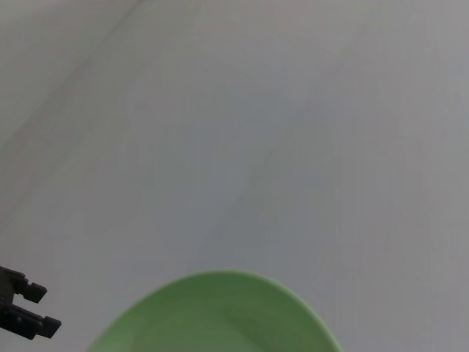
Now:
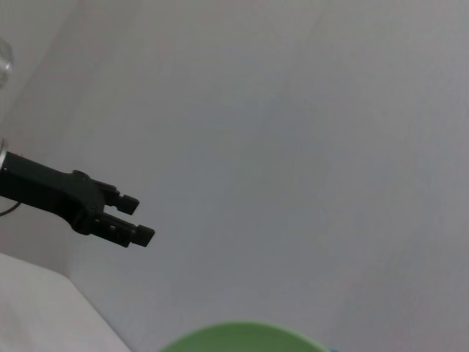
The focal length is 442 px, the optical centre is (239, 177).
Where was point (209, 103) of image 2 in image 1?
[157, 211]
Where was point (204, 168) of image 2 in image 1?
[141, 279]
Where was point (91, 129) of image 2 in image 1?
[37, 218]
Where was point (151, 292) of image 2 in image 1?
out of view
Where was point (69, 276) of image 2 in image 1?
out of view
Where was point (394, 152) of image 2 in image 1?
[326, 295]
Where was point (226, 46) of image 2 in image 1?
[183, 158]
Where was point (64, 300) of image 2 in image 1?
out of view
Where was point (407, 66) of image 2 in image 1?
[345, 209]
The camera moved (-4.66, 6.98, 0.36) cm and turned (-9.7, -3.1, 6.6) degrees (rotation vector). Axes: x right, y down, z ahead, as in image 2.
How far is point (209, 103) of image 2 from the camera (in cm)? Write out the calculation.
In image 1: (157, 211)
Lens distortion: small
With the camera's turn undone = (157, 211) rotated by (9.7, 3.1, -6.6) degrees = (182, 144)
Shift in y = 144 - 103 = 41 px
Pixels from centre = 144 - 177 = -33 px
Depth = (focal length · move down - pixels from centre · move ahead) / shift = (442 · 6.98 - (-33) · 0.36) / 41 = (3085.16 - (-11.88)) / 41 = 3097.04 / 41 = 75.5 cm
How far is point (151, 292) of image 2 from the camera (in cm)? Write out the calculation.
In image 1: out of view, so can't triangulate
Depth ≈ 73.1 cm
